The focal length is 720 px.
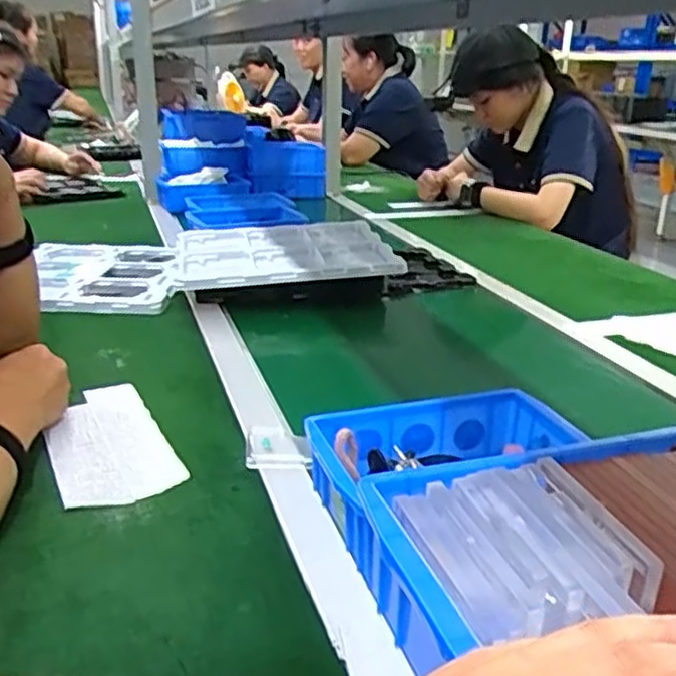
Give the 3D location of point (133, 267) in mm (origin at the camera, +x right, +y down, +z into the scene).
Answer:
(-342, -118, 1203)

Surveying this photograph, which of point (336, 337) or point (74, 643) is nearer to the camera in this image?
point (74, 643)

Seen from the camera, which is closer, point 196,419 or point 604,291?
point 196,419

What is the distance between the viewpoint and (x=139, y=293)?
1.083 metres

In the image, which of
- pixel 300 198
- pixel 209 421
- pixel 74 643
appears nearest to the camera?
pixel 74 643

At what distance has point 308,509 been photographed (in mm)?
565

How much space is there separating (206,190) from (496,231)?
694mm

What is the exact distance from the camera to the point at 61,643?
17.02 inches

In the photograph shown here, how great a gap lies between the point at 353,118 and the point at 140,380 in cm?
229.6

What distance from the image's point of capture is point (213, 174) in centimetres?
182.6

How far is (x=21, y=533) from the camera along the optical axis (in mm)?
534

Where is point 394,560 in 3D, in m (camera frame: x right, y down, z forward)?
(0.031, 0.120, 0.389)

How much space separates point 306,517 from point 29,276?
38.5 centimetres

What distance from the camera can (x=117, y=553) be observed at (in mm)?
506

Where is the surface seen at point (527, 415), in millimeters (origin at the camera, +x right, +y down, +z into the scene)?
(161, 66, 611)

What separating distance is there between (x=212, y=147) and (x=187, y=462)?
4.846 feet

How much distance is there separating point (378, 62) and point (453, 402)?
2.331m

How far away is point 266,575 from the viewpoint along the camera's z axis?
19.30 inches

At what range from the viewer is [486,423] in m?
0.623

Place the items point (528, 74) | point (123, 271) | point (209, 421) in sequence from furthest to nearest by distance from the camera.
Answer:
point (528, 74), point (123, 271), point (209, 421)

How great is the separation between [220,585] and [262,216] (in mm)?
1054

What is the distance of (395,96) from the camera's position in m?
2.684

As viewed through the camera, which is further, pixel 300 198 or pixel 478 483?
pixel 300 198
